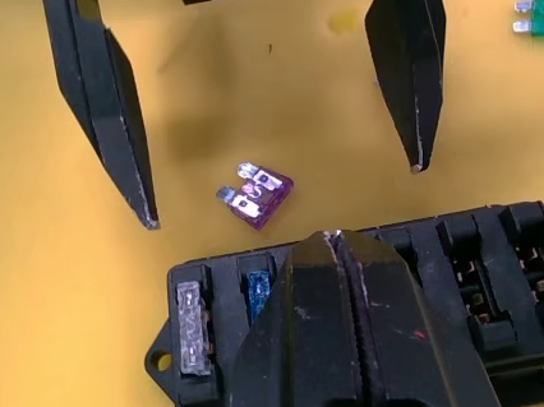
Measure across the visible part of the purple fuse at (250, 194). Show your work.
Physical size ≈ 1.7 cm
Edges: (236, 213), (271, 170)
Apparent size = sqrt((271 - 236)^2 + (213 - 170)^2) = 55 px
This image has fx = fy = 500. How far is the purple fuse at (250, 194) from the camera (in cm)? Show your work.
Distance from the camera = focal length * physical size / apparent size = 500 * 1.7 / 55 = 15.5 cm
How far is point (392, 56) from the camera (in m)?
0.137
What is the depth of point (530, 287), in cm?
11.0
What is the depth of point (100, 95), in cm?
12.1
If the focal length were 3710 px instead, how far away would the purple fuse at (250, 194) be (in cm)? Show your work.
Distance from the camera = focal length * physical size / apparent size = 3710 * 1.7 / 55 = 114.7 cm
